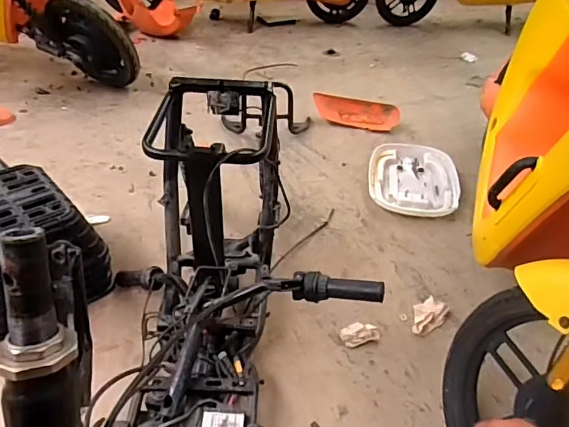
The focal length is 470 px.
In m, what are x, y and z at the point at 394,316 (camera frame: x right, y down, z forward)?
(0.259, 0.240, 1.083)

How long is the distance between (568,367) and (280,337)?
1.878ft

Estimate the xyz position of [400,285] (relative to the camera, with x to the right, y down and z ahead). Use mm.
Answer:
(296, 182, 1175)

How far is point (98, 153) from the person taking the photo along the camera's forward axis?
1.67 meters

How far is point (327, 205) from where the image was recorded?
4.736 ft

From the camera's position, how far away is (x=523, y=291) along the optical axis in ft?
2.33

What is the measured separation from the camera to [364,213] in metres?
1.41

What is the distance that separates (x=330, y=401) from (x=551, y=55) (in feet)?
3.03

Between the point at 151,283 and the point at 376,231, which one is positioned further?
the point at 376,231

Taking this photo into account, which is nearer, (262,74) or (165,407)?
(165,407)

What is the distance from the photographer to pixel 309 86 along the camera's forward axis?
2.17 meters

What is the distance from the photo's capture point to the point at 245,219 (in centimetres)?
138.6

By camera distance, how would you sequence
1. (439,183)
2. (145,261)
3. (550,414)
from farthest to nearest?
(439,183) → (145,261) → (550,414)

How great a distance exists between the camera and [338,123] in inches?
75.08

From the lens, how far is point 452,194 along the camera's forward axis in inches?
57.92

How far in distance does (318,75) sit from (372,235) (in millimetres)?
1280

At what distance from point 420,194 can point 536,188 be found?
0.77m

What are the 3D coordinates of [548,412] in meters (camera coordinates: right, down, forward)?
(0.401, 0.301, 0.694)

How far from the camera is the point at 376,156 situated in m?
1.62

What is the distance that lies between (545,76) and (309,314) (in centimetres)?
79.4

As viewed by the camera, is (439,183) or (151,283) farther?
(439,183)

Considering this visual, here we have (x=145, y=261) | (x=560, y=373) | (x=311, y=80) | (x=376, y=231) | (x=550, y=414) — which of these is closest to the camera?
(x=560, y=373)

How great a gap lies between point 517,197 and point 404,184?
804 millimetres
